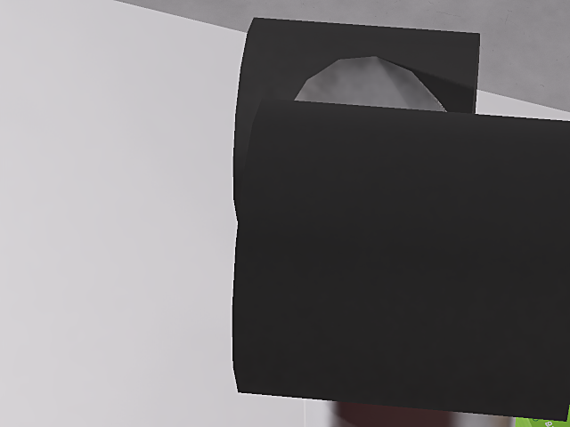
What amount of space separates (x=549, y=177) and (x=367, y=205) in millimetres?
42

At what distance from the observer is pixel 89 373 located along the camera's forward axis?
1.230 meters

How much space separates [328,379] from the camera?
1.619 ft

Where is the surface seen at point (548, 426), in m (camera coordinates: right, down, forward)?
(0.144, 0.117, 1.163)

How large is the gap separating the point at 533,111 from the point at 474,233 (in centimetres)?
88.8

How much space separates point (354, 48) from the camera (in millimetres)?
714

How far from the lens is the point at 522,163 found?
484 mm

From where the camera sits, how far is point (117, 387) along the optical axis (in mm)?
1223

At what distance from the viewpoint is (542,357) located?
1.573 ft

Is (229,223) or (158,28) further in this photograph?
(158,28)

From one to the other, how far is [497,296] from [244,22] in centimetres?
199.8

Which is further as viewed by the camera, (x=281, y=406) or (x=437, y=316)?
(x=281, y=406)

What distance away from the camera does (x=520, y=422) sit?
1182mm

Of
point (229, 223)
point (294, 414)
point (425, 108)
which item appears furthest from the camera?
point (229, 223)

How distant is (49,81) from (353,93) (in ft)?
2.574

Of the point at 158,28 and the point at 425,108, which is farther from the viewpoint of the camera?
the point at 158,28

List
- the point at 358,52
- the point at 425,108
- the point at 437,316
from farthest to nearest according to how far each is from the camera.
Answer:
1. the point at 358,52
2. the point at 425,108
3. the point at 437,316

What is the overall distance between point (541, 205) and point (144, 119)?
0.895 metres

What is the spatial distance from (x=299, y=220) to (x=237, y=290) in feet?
0.070

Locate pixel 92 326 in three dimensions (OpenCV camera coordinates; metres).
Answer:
(-0.113, 0.067, 1.251)

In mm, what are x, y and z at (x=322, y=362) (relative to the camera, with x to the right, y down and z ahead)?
(9, 34, 489)

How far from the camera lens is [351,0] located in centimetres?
247.6

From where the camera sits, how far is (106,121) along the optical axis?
1.358 meters
